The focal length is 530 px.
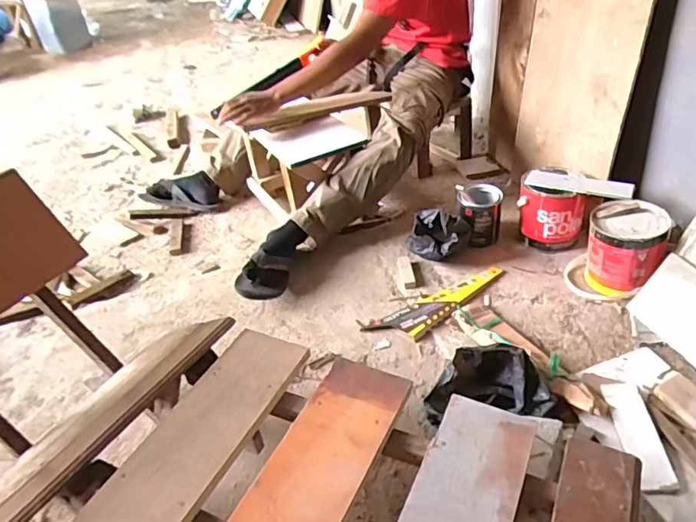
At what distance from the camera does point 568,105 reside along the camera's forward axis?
129.1cm

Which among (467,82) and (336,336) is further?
(467,82)

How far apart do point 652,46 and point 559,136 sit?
0.330 metres

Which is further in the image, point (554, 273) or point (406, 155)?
point (406, 155)

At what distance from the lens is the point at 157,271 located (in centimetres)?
151.0

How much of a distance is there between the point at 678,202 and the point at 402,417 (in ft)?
2.604

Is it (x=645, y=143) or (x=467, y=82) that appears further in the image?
(x=467, y=82)

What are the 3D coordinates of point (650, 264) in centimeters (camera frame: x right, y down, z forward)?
(62.8, 0.7, 105.0)

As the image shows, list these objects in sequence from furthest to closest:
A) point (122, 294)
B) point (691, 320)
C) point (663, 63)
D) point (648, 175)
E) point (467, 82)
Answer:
point (467, 82)
point (122, 294)
point (648, 175)
point (663, 63)
point (691, 320)

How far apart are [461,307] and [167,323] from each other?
0.667 metres

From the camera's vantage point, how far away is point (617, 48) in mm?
1113

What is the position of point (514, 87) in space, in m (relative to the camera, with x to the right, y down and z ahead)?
(0.504, -0.524, 1.557)

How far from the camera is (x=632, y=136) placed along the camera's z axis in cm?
115.1

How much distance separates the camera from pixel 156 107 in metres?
2.587

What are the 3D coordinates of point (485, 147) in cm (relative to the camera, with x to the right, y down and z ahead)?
(49.7, -40.8, 186.5)

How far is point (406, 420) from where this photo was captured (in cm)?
94.1

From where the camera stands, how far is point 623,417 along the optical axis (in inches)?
32.90

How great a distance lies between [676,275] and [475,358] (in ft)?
1.474

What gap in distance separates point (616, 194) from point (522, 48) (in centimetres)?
57.7

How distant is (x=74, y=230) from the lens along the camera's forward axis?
171.5cm

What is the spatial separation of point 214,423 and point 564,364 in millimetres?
673

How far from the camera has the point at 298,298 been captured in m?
1.256

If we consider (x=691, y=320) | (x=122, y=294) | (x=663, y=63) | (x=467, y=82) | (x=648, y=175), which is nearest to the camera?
(x=691, y=320)
